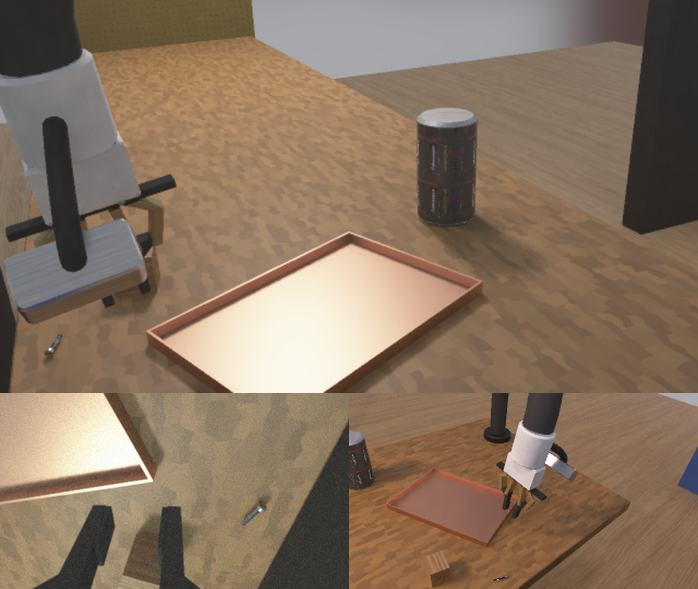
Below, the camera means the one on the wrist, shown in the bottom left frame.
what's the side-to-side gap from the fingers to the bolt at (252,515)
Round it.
Right 7 centimetres.
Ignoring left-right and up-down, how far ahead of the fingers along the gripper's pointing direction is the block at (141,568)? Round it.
6 centimetres.
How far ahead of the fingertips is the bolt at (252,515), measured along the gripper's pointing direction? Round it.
7 centimetres.
